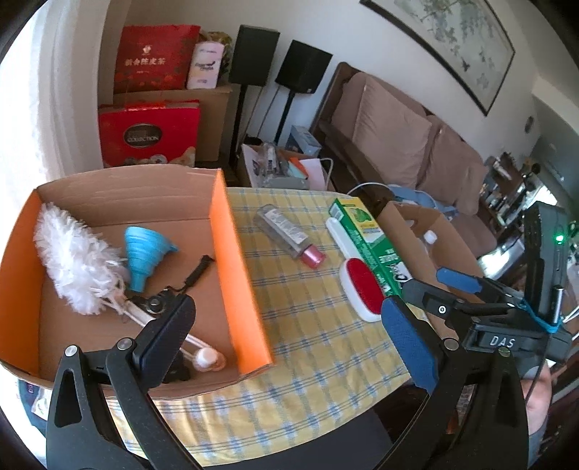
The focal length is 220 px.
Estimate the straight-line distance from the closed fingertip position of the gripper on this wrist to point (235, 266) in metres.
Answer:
0.086

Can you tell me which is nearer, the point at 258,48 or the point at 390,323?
the point at 390,323

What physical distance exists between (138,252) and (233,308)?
12.8 cm

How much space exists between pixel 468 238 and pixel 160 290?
69.33 inches

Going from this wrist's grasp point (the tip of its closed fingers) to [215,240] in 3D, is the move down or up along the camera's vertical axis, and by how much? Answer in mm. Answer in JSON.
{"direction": "up", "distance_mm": 25}

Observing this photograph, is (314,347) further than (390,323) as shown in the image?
Yes

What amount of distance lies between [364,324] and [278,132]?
0.976 meters

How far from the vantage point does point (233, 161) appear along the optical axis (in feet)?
3.194

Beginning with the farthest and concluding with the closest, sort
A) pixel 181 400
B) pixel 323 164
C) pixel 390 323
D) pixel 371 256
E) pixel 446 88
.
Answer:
pixel 446 88
pixel 323 164
pixel 371 256
pixel 181 400
pixel 390 323

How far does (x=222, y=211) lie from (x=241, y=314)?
0.390 ft

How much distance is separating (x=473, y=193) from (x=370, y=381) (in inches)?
79.91

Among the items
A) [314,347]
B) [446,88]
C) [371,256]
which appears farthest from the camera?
[446,88]

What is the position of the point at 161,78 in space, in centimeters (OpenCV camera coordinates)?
(-35.2, -43.1, 43.7)

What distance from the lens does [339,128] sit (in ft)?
3.283

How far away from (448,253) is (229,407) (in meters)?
0.632

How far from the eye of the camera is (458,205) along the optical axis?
1.426 m

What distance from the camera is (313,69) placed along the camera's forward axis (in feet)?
2.429

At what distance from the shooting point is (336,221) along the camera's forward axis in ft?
1.327

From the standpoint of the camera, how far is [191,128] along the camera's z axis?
1.734ft

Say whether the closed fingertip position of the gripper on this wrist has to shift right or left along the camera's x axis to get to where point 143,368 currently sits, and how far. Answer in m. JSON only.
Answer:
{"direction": "left", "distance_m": 0.049}

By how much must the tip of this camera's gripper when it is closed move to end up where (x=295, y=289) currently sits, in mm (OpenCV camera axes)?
(11, 42, 170)

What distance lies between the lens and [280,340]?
244 millimetres

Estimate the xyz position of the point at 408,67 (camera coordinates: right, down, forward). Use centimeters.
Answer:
(72.6, -99.3, 91.0)

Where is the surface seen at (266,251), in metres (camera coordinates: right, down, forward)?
(-0.032, 0.028, 0.330)

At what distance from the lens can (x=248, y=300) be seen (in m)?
0.174

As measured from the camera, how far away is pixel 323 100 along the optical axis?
1007 millimetres

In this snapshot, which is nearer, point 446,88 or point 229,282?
point 229,282
